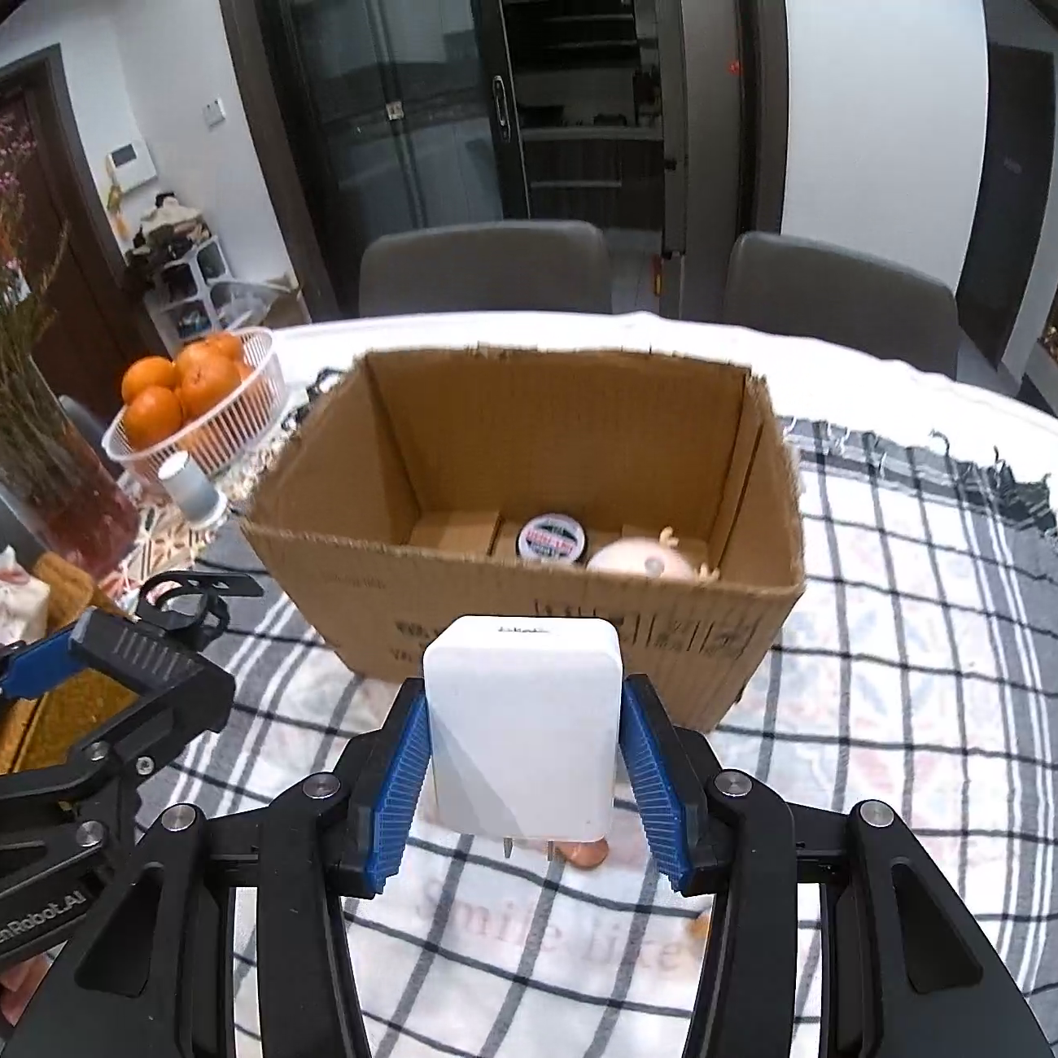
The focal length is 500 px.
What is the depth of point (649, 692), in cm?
10.7
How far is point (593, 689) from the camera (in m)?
0.10
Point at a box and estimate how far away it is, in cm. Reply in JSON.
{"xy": [517, 456], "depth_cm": 32.1}
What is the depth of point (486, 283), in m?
0.61
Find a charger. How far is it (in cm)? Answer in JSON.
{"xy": [522, 729], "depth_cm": 10.7}
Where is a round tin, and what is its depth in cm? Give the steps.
Pixel: (553, 538)
Opposite edges: (519, 533), (586, 542)
Span in the image = sqrt((586 - 519)**2 + (542 - 533)**2) = 68 px
Actual span ~ 4.6 cm
Depth = focal length * actual span / span in the image = 500 * 4.6 / 68 = 33.8 cm
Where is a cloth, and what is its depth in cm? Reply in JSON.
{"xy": [924, 652], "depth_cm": 27.0}
